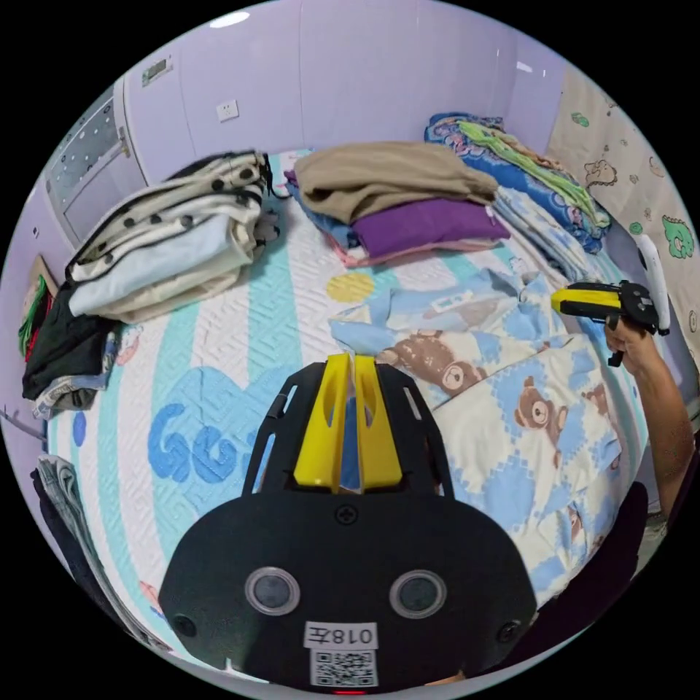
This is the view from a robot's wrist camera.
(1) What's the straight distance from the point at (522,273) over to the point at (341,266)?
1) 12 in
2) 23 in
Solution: 1
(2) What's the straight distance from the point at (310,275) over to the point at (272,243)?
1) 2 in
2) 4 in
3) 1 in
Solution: 2
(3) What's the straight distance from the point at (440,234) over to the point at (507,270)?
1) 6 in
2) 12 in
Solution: 1
